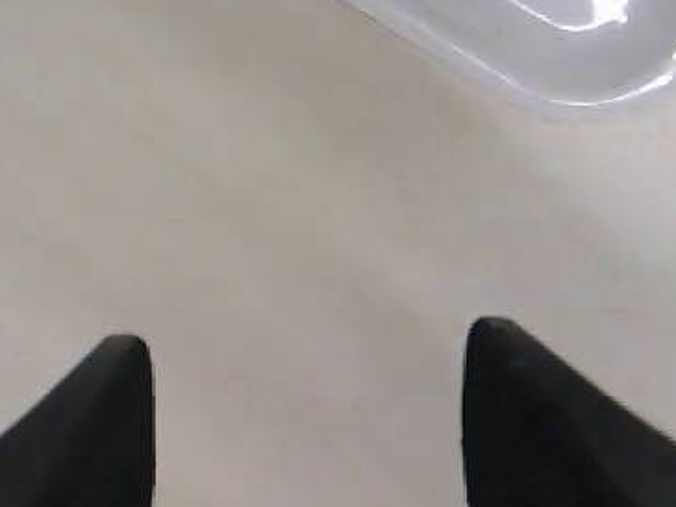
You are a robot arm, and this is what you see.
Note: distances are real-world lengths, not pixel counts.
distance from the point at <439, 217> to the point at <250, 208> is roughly 0.050 m
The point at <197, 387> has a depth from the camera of 0.264 m.
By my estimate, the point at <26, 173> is 0.241 m from the camera.
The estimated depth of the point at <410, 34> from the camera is 0.226 m.
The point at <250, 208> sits 0.244 m from the camera.
